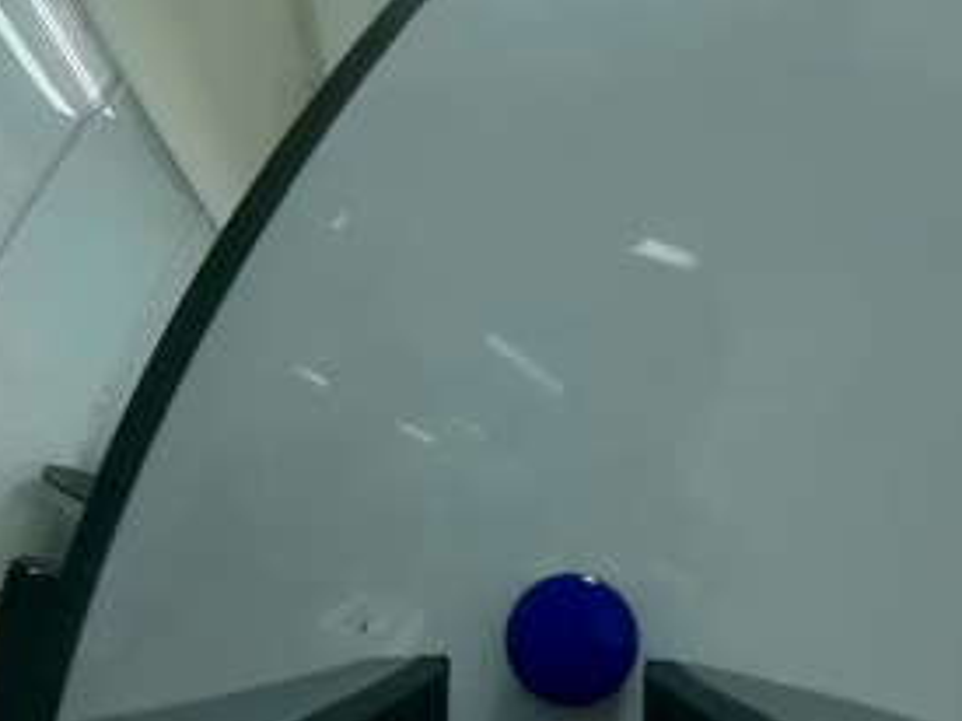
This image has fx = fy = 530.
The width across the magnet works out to 3.0 cm.
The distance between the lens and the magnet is 11.1 cm.
